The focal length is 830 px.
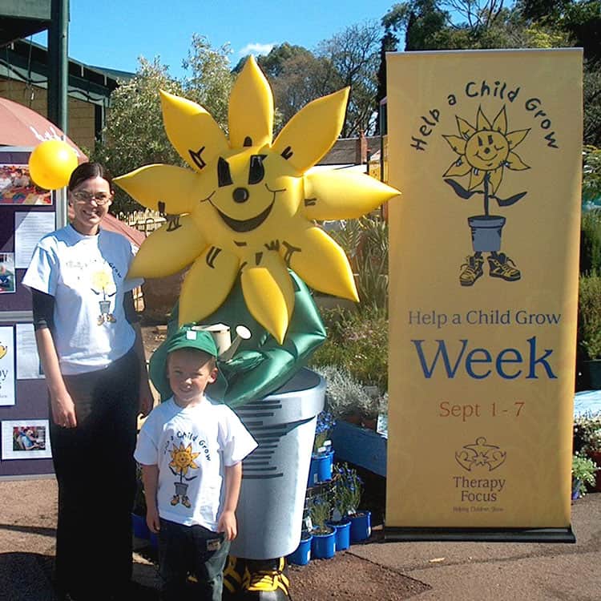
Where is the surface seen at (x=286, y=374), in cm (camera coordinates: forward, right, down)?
(329, -6, 30)

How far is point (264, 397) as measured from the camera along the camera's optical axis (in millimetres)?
3211

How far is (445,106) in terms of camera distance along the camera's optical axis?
12.2ft

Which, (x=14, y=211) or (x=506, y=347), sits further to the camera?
(x=14, y=211)

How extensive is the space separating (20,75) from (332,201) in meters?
13.8

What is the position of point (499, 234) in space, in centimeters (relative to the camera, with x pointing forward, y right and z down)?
(377, 91, -30)

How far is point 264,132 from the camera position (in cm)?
350

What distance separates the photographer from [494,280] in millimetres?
3811

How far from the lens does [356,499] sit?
4195mm

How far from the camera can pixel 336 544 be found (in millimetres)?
4066

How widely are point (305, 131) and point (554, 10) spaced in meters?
28.4

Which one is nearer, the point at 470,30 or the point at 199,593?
the point at 199,593

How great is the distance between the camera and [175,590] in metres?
2.88

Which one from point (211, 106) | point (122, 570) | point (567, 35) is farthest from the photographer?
point (567, 35)

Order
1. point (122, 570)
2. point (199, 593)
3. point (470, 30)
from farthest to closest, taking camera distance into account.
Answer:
1. point (470, 30)
2. point (122, 570)
3. point (199, 593)

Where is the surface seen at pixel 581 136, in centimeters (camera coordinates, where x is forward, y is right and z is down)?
(371, 126, -74)

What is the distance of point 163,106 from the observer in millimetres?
3582

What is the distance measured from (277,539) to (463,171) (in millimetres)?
1809

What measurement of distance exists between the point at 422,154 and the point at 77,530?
2208mm

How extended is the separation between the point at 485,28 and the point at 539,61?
36.4 m

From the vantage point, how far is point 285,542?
3.38m

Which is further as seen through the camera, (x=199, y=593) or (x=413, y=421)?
(x=413, y=421)

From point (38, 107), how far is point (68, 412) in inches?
808
